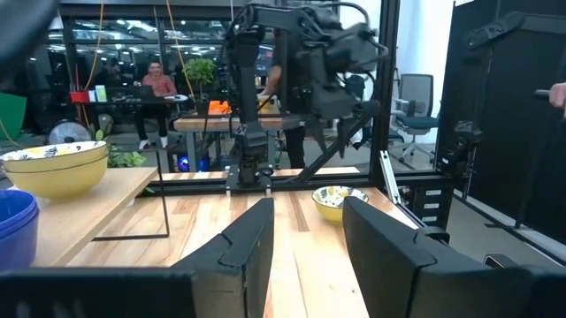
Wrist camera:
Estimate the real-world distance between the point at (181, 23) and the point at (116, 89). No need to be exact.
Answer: 1.4 metres
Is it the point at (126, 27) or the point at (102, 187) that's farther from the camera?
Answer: the point at (126, 27)
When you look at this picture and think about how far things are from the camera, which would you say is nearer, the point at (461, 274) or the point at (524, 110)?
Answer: the point at (461, 274)
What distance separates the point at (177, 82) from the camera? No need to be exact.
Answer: 4.1 metres
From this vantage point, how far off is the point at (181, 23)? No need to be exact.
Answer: 4.2 metres
